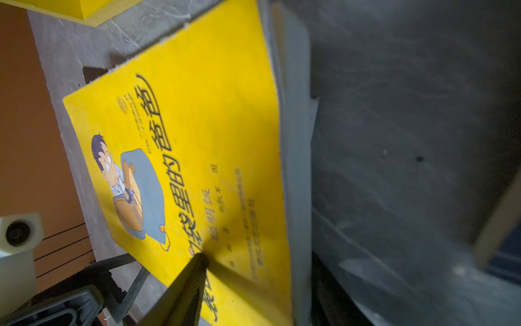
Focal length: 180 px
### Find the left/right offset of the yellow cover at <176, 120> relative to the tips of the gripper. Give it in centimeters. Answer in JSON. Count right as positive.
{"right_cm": -3.3}

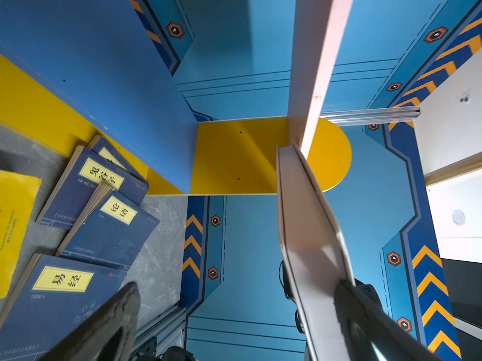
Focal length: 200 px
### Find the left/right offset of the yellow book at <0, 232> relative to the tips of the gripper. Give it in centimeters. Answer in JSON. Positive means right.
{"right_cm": -28.5}

